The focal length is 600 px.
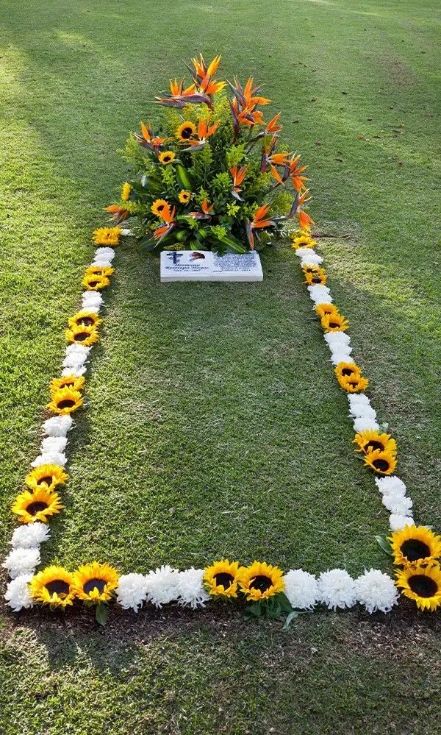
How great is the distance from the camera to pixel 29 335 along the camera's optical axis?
299cm

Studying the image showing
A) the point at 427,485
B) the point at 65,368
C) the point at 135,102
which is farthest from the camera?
the point at 135,102

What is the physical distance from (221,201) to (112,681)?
265cm

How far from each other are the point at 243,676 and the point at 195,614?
238 millimetres

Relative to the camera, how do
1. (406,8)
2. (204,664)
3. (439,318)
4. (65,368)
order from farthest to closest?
(406,8)
(439,318)
(65,368)
(204,664)

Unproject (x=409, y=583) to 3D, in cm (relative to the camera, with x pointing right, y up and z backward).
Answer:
(61, -70, -197)

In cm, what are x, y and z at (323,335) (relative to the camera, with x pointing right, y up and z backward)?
(53, 17, -312)

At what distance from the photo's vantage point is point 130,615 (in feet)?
6.13

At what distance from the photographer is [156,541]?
6.82 ft

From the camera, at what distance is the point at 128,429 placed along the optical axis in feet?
8.20

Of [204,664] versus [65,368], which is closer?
[204,664]

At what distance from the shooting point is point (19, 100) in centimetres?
574

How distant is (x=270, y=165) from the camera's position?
139 inches

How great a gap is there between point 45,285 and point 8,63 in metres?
4.58

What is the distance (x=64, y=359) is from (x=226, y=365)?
0.76 metres

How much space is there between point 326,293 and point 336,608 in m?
1.89

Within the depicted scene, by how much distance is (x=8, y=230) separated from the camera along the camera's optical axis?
3.80m

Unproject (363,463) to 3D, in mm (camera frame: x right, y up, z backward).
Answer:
(570, -381, -2410)

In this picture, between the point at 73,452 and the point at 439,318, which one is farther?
the point at 439,318

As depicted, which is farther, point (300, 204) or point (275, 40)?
point (275, 40)

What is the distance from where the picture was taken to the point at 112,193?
14.1 feet

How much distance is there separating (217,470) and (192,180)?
1999mm

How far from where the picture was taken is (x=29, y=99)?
577 centimetres
